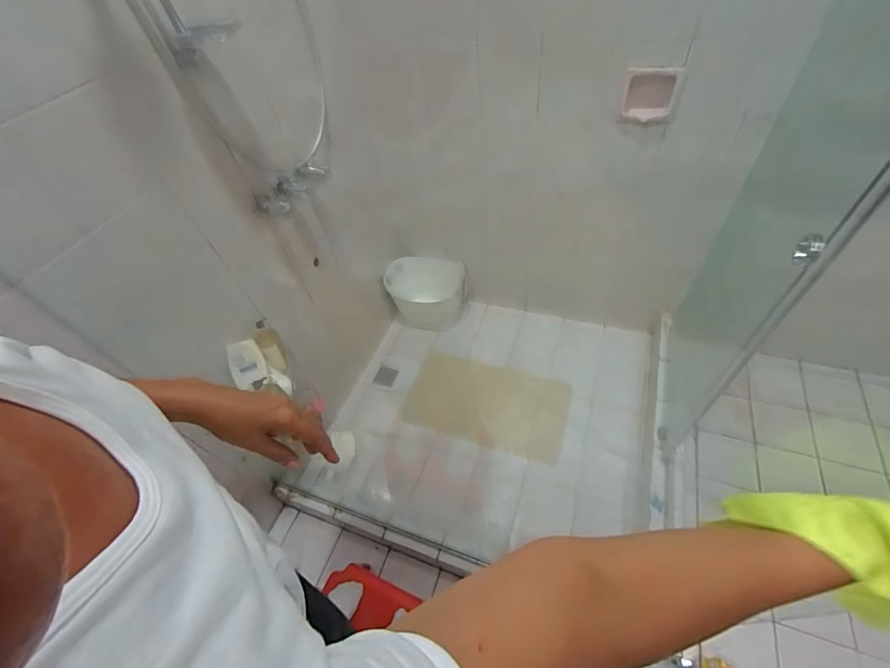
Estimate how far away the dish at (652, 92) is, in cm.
121.2
